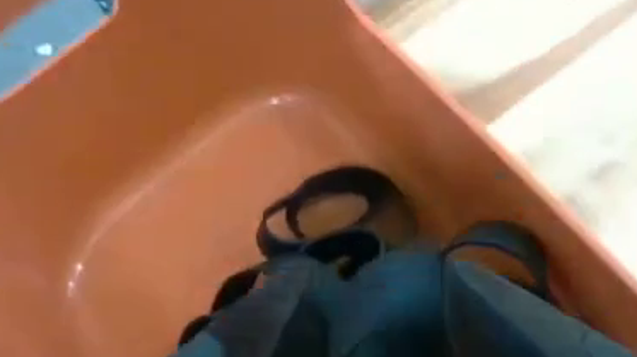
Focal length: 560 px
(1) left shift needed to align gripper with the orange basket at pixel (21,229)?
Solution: Yes.
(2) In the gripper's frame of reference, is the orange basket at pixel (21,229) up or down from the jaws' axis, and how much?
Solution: You'd move 3.3 cm down.
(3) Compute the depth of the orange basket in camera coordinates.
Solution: I'd estimate 21.7 cm.
